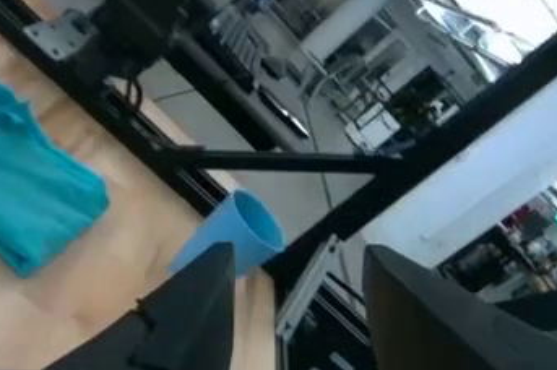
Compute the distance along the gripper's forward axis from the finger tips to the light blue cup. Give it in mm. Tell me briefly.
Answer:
It's 362 mm.
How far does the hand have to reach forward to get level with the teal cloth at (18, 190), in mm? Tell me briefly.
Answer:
299 mm from the fingertips.
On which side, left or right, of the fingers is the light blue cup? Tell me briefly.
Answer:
Pretty sure it's left.
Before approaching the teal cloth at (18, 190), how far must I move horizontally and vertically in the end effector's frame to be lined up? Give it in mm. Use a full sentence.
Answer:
The gripper should go 202 mm to the left and 103 mm down.
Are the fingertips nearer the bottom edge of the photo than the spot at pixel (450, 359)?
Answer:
No.
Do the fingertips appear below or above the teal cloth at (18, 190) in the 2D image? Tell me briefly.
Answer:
The fingertips appear below the teal cloth at (18, 190) in the 2D image.
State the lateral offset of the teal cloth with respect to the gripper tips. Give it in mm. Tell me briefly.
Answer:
Roughly 202 mm to the left.
